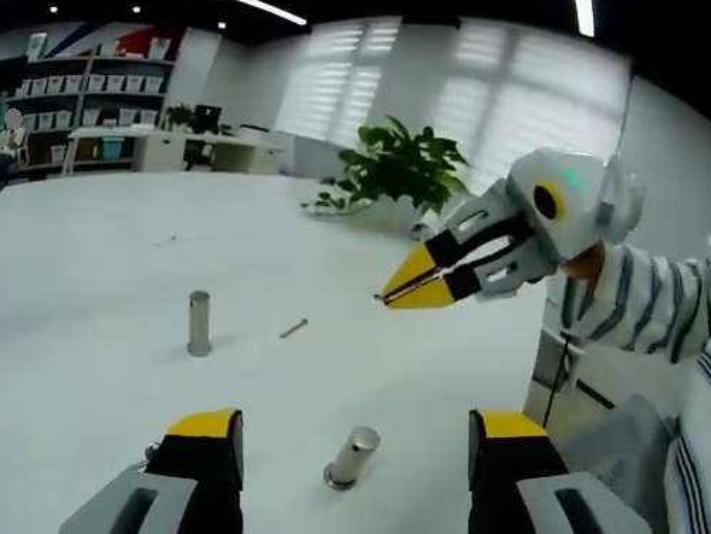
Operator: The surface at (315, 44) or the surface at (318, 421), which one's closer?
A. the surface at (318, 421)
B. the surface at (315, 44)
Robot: A
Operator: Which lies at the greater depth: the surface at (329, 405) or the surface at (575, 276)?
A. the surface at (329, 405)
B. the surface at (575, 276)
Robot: A
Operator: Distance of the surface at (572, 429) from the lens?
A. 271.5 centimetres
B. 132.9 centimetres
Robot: B
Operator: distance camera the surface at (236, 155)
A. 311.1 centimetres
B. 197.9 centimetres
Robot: A
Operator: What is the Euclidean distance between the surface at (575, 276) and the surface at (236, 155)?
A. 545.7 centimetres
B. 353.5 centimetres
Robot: B
